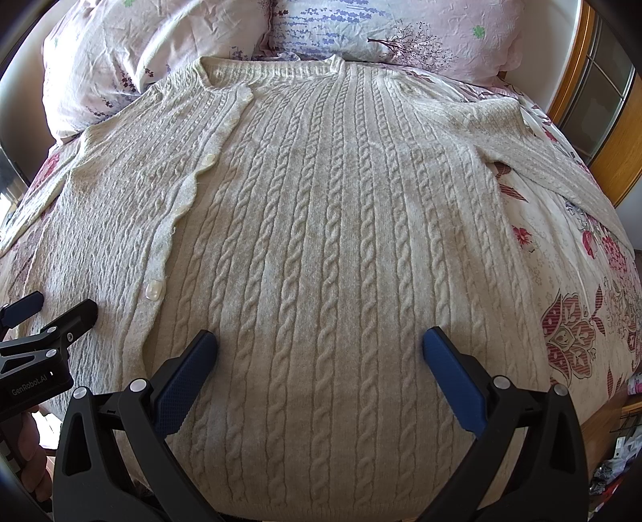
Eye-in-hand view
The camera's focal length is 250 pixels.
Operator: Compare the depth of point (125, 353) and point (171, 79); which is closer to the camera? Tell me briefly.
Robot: Point (125, 353), by the look of it.
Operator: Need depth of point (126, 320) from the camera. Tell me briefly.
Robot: 10.1 cm, roughly.
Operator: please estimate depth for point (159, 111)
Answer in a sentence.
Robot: The camera is 22.9 cm from point (159, 111).
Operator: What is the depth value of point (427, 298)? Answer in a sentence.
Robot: The depth is 11.3 cm.
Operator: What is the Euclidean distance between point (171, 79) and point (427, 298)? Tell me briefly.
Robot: Close to 42.0 cm.
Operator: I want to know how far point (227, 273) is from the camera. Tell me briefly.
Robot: Maybe 12.0 cm.
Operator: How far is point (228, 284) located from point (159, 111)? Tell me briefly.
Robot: About 28.8 cm, straight-line.
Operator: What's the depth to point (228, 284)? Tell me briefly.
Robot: 11.7 cm.
